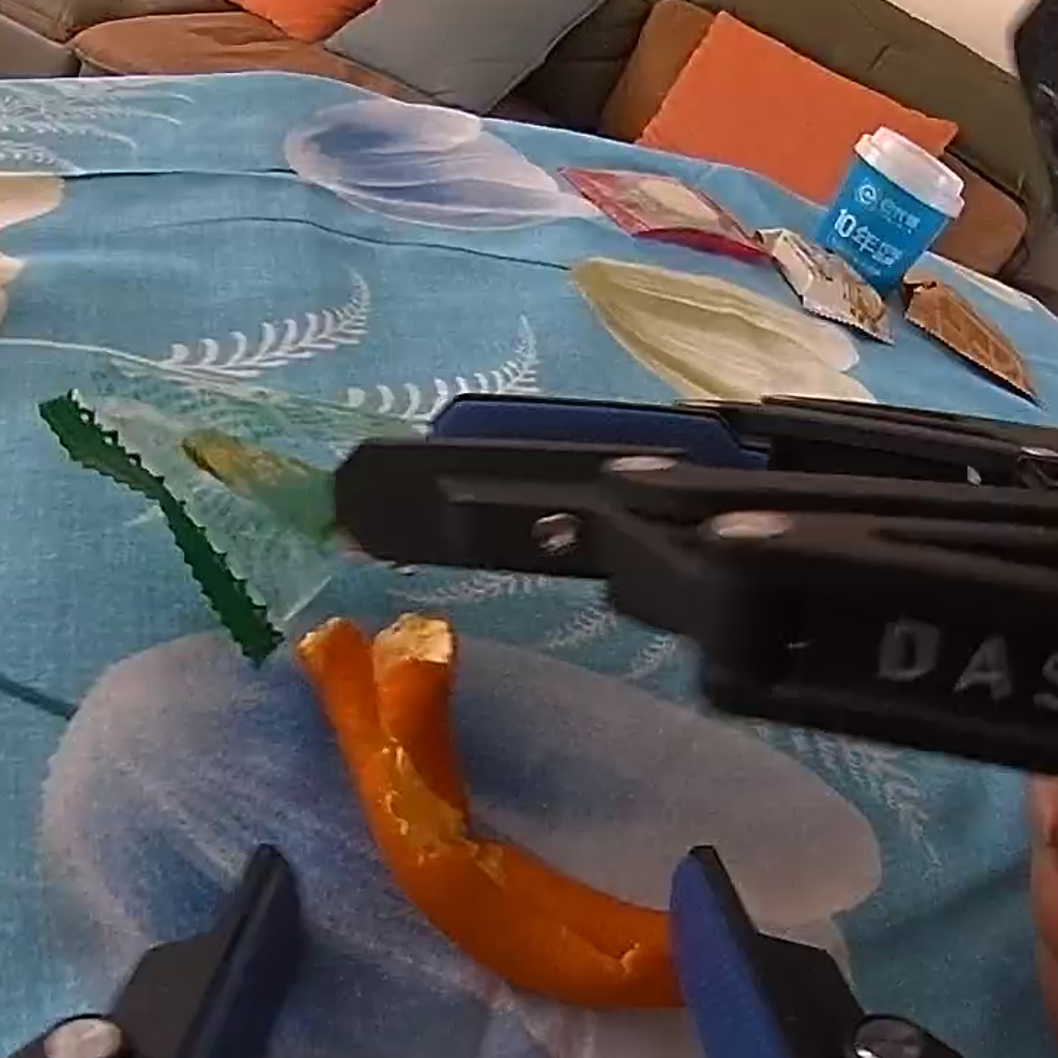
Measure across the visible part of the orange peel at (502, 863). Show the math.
Physical span ≈ 7.3 cm
Opposite edges: (324, 622), (610, 1009)
Apparent span = √((610 − 324)² + (1009 − 622)²) = 481 px
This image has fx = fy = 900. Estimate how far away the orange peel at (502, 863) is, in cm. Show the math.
Distance from the camera = focal length × physical span ÷ apparent span = 900 × 7.3 ÷ 481 = 13.7 cm
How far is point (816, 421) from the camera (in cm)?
14.4
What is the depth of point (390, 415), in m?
0.197
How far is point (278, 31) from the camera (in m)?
1.323
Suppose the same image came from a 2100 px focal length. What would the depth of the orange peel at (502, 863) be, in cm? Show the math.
Distance from the camera = focal length × physical span ÷ apparent span = 2100 × 7.3 ÷ 481 = 31.9 cm
